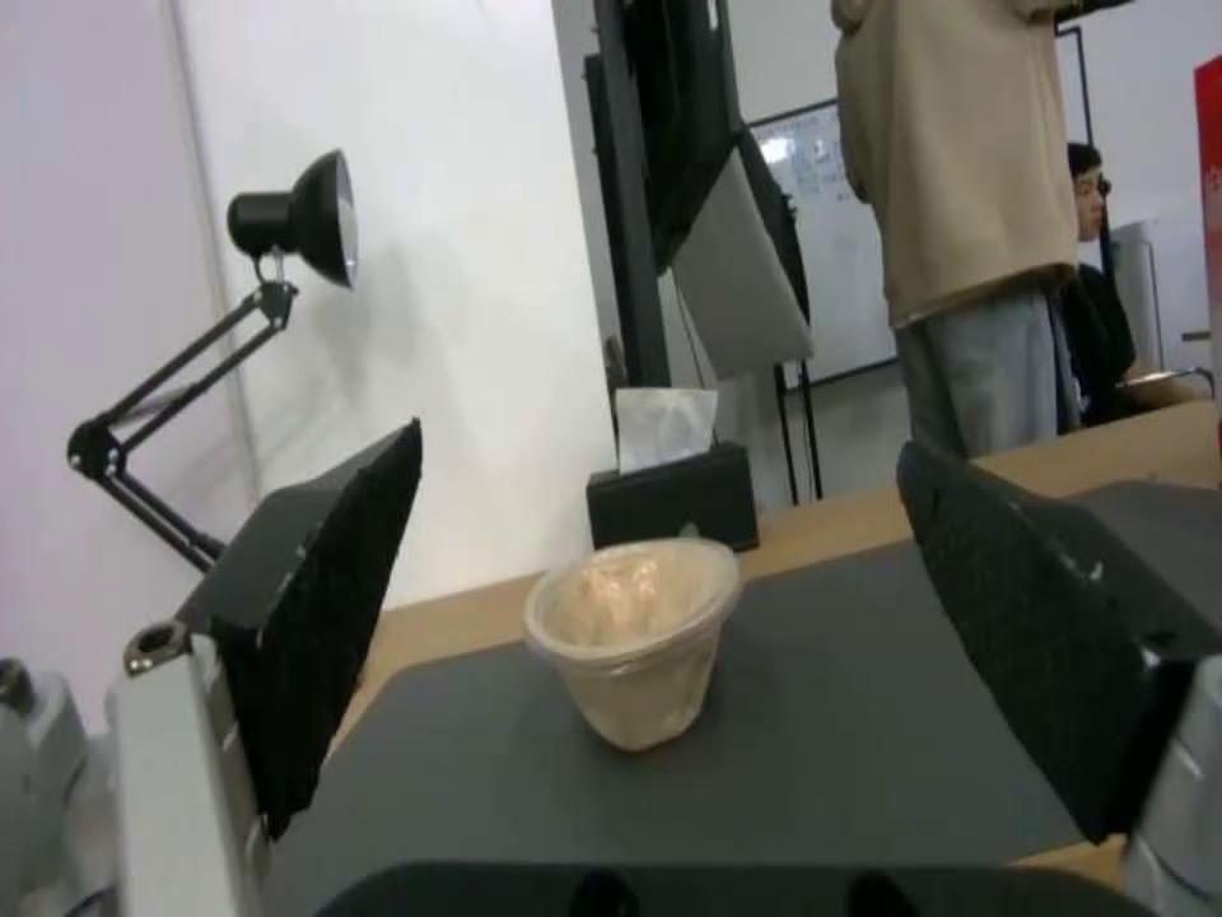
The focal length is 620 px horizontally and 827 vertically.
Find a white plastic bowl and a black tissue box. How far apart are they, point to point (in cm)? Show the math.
White plastic bowl: pixel (634, 660), depth ≈ 33.9 cm
Black tissue box: pixel (698, 494), depth ≈ 73.4 cm
Offset across the image ≈ 10.4 cm
Depth offset = 73.4 - 33.9 = 39.5 cm
Total distance = sqrt(offset across the image^2 + depth offset^2) = sqrt(10.4^2 + 39.5^2) = 40.8 cm
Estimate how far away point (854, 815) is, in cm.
32.0
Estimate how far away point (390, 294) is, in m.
0.950
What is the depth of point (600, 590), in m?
0.510
